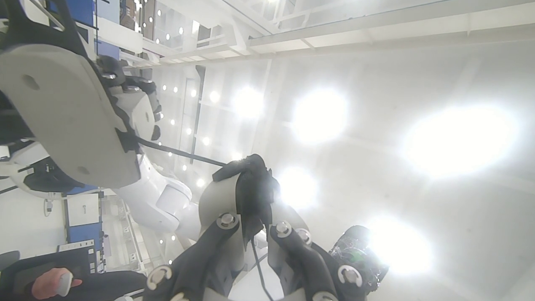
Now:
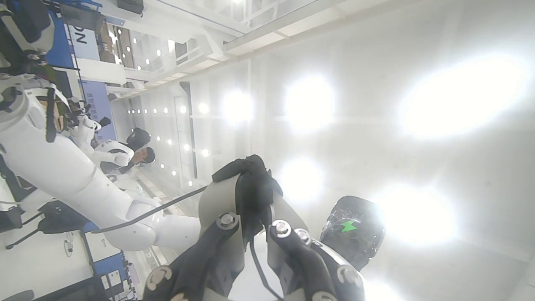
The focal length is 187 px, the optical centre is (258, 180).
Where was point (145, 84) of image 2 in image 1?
[160, 59]
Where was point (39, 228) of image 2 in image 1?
[25, 182]
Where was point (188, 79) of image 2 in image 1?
[205, 64]
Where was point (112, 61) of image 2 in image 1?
[132, 27]
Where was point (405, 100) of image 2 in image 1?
[410, 135]
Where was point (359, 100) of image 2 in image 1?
[368, 124]
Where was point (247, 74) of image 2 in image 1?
[264, 74]
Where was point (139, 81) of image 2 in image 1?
[155, 54]
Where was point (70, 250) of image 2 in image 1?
[49, 209]
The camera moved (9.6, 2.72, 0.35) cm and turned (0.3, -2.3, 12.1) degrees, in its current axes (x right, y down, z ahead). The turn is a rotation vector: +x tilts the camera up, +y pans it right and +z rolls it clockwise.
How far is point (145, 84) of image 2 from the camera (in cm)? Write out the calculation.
Match in image 1: (160, 59)
Lens distortion: small
Corrected for the turn = (160, 59) rotated by (-0.3, 2.3, -12.1) degrees = (147, 85)
Parallax in x = 147 - 145 = 2 px, too small to triangulate
Estimated depth ≈ 644.7 cm
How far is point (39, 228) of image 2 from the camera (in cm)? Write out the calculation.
Match in image 1: (25, 182)
Lens distortion: small
Corrected for the turn = (25, 182) rotated by (-0.3, 2.3, -12.1) degrees = (48, 229)
Parallax in x = 48 - 39 = 9 px, too small to triangulate
Estimated depth ≈ 234.2 cm
